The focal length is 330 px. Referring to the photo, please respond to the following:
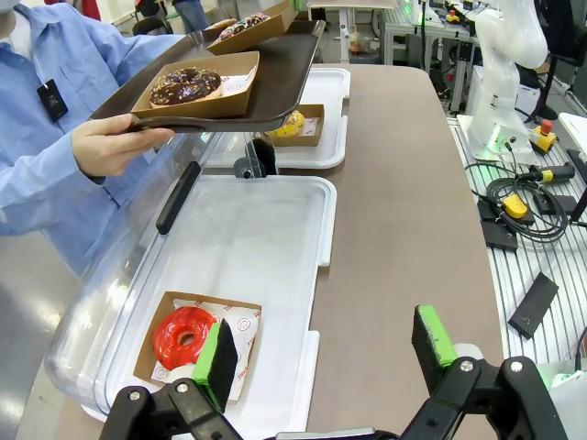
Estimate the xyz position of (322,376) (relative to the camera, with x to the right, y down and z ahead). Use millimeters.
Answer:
(43, 180, 373)

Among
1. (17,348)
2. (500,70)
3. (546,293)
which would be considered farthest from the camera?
(17,348)

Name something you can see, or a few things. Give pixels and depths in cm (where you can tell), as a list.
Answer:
- red donut (185, 336): 39.3 cm
- tray (266, 91)

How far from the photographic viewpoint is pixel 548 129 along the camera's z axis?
900 millimetres

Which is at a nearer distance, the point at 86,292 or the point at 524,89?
the point at 86,292

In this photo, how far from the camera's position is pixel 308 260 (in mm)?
480

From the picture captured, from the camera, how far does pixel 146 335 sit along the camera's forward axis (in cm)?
38.3

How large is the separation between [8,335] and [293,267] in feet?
5.929

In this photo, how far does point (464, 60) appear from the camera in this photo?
221.0 centimetres

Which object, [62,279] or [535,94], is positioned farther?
[535,94]

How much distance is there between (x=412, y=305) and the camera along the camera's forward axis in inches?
17.14

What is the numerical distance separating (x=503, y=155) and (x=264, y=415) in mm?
1008

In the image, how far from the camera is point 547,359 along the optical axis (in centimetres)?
49.3

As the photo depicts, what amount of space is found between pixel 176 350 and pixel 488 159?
0.998m

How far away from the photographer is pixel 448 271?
1.545ft

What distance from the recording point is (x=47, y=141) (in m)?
0.434

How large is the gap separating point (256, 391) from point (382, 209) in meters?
0.368

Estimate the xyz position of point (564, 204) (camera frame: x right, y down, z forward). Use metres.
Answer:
(0.814, -0.065, 0.733)
